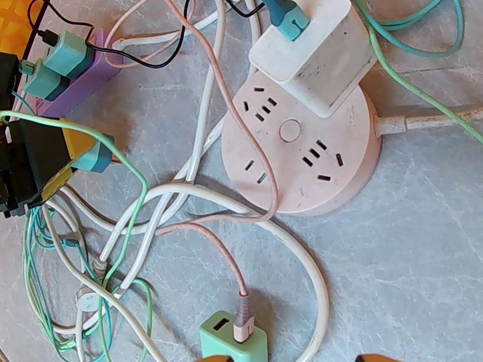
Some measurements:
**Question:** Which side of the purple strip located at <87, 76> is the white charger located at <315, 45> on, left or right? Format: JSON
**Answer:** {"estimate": "right"}

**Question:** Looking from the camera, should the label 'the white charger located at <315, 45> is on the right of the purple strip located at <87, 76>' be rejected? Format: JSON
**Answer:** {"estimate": "no"}

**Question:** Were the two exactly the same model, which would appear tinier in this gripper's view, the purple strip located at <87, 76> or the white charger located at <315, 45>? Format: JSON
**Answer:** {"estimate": "the purple strip"}

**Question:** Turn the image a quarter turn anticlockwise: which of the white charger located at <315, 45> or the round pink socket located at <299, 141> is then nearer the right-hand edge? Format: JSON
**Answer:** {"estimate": "the round pink socket"}

